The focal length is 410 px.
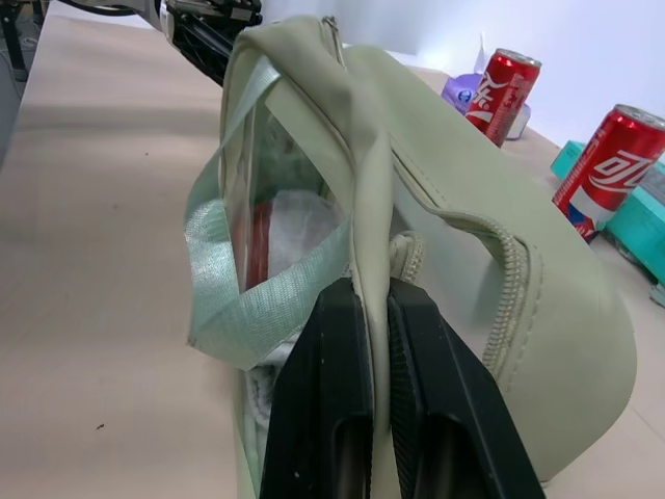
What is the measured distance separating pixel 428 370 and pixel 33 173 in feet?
1.199

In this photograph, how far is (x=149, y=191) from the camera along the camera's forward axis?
0.335 m

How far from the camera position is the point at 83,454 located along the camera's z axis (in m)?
0.177

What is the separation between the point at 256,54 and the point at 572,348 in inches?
6.52

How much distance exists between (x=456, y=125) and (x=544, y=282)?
0.228 feet

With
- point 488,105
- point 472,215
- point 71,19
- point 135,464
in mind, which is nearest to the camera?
point 472,215

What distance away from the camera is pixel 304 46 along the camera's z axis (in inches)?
6.02

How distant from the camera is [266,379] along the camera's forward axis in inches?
6.75

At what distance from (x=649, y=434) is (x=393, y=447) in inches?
11.15

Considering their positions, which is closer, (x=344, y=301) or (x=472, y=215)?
(x=344, y=301)

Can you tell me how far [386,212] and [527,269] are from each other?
0.033m

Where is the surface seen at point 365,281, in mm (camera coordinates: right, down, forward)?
(7, 6, 84)

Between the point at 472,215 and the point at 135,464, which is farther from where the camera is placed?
the point at 135,464

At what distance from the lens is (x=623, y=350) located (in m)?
0.095

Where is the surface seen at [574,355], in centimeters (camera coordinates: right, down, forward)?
(5.3, 2.3, 8.9)

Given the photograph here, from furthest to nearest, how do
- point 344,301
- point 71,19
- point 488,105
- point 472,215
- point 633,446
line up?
point 71,19 > point 488,105 > point 633,446 > point 472,215 > point 344,301

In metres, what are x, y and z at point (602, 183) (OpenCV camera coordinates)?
(0.245, -0.060, 0.367)

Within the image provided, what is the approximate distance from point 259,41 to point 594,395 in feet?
0.563

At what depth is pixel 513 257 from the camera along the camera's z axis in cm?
8.7

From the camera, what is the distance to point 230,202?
19.9 cm

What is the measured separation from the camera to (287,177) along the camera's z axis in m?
0.187

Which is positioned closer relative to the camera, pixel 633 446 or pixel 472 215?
pixel 472 215

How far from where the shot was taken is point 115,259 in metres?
0.270
